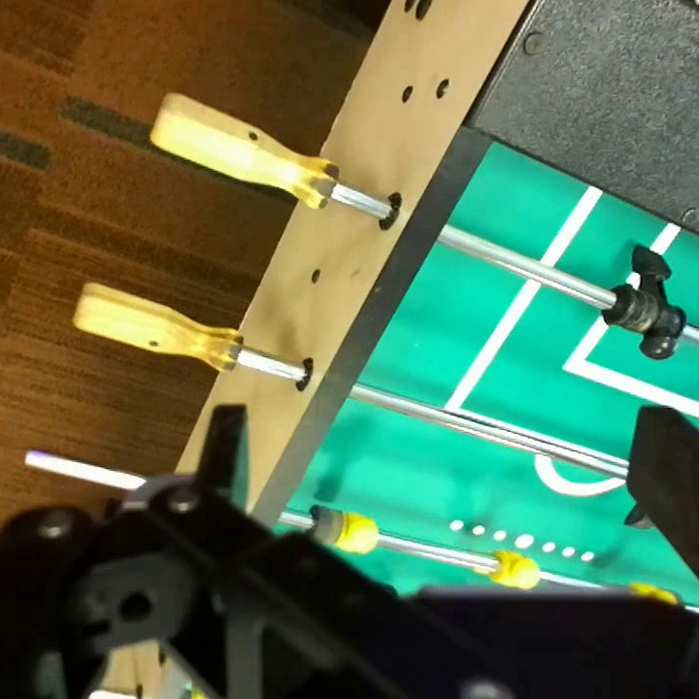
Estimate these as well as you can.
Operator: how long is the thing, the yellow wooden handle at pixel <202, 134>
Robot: The estimate for the length of the yellow wooden handle at pixel <202, 134> is 12.2 cm.
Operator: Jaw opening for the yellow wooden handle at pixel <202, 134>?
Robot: The yellow wooden handle at pixel <202, 134> is roughly 3.5 cm across.
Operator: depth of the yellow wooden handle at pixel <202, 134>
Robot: The yellow wooden handle at pixel <202, 134> is at a depth of 44.9 cm.
